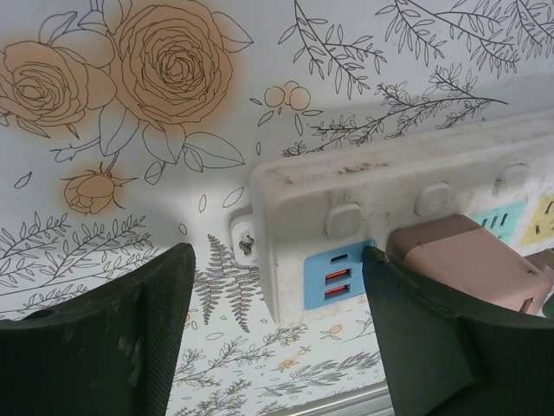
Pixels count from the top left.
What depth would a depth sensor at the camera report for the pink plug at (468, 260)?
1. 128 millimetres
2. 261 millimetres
1. 128 millimetres
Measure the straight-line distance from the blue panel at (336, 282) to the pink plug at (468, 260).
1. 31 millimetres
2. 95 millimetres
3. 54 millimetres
3. 54 millimetres
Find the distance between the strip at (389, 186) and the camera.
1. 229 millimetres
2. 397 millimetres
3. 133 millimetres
3. 133 millimetres
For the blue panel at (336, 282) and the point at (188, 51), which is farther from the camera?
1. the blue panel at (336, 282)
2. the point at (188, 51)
1. the blue panel at (336, 282)
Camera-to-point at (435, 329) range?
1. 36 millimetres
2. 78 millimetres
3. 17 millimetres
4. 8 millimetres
2. 78 millimetres
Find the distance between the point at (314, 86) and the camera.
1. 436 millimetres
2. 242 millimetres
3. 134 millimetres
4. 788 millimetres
3. 134 millimetres
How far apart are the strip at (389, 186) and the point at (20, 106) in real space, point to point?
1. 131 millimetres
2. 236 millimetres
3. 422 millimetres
1. 131 millimetres
